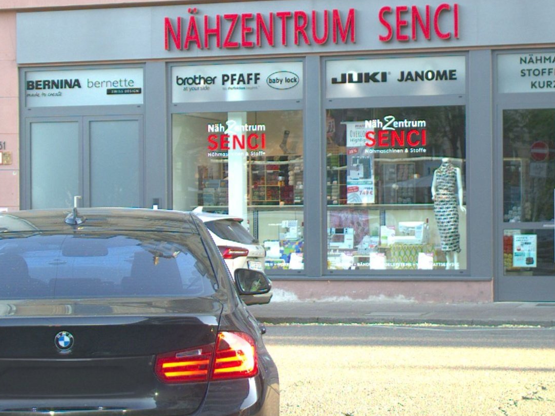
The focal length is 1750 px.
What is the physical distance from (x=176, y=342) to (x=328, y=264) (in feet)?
61.0

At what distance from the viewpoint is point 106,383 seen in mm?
6761

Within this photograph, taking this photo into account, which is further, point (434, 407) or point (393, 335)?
point (393, 335)

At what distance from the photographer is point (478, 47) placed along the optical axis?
24594mm

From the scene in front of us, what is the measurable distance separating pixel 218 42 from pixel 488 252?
501 cm

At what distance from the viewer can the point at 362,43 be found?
25.1 meters

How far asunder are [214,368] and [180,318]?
0.90 ft

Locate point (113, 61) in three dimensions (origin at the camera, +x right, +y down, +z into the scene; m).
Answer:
(-2.47, -2.19, 26.32)

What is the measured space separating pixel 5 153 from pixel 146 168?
2.31 m

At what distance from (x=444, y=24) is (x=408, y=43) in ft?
1.90

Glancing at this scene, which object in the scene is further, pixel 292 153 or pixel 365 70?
pixel 292 153

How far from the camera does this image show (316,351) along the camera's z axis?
1657 cm

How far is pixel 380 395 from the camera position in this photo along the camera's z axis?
12.6m

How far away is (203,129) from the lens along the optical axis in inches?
1085

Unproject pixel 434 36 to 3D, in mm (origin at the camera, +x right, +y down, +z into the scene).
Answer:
(2207, -2402, 24731)

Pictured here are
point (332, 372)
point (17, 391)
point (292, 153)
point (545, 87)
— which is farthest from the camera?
point (292, 153)

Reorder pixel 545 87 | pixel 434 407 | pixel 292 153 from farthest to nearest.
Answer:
1. pixel 292 153
2. pixel 545 87
3. pixel 434 407

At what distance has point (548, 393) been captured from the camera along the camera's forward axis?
12.7m

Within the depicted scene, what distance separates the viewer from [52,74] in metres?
26.8

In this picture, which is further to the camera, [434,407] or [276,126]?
[276,126]

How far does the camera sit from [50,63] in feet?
87.3

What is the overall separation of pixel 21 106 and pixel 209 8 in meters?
3.37

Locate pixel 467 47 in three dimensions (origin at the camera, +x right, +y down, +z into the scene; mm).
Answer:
(2650, -2235, 24630)
